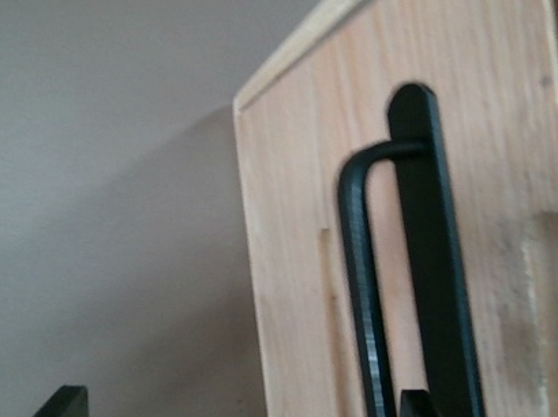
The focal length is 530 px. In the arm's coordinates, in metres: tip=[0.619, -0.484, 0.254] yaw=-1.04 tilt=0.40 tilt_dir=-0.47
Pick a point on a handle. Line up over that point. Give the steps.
Handle: pixel (362, 289)
Spot straight below the gripper: (149, 286)
Gap right in the picture ≈ 0.037 m
Gap up in the picture ≈ 0.024 m
Picture right, in the arm's axes = (cos(yaw), sin(yaw)) = (cos(-1.04), sin(-1.04)) = (0.506, -0.862)
Picture up, in the arm's axes = (-sin(yaw), cos(yaw)) = (0.862, 0.506)
Move = gap right × picture right + gap up × picture up = 0.037 × (0.506, -0.862) + 0.024 × (0.862, 0.506) = (0.039, -0.020) m
Goal = tip + move = (0.619, -0.484) + (0.039, -0.020) = (0.658, -0.504) m
Length of the move = √(0.039² + (-0.020)²) = 0.044 m
Lined up before the move (within 0.02 m)? 0.044 ≥ 0.02, so no
